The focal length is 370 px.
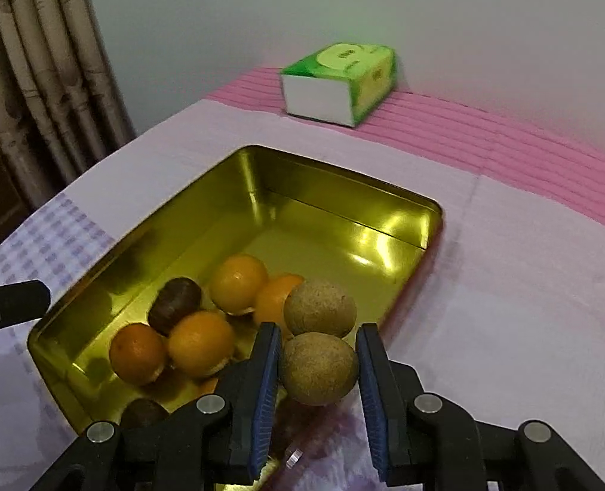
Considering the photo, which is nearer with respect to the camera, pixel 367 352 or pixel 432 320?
pixel 367 352

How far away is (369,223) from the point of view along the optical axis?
0.274 meters

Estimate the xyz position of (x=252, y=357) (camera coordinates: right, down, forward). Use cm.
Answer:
(-1.4, 3.1, 9.9)

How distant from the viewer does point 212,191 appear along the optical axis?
0.940 feet

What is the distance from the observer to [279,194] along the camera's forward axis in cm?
31.7

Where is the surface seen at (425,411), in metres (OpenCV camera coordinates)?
(0.027, 0.038, 0.073)

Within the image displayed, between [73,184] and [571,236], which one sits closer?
[571,236]

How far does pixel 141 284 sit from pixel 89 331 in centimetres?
5.4

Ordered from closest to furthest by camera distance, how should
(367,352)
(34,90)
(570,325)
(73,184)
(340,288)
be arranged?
(367,352), (340,288), (570,325), (73,184), (34,90)

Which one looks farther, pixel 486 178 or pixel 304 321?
pixel 486 178

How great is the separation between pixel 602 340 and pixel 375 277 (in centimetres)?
17.1

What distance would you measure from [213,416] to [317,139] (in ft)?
1.135

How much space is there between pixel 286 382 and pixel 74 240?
30.8cm

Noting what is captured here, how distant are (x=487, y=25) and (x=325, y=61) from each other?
198 mm

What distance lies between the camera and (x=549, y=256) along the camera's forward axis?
0.778ft

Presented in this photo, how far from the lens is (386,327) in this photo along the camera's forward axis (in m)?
0.174

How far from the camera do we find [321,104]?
394 mm

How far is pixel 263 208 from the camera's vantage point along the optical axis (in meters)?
0.308

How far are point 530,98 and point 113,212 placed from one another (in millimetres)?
481

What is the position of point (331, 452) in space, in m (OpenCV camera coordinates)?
(0.014, 0.109, 0.171)

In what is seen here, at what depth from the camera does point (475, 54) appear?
35.9cm

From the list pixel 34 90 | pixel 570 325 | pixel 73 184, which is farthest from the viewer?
pixel 34 90

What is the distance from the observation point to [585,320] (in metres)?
0.195
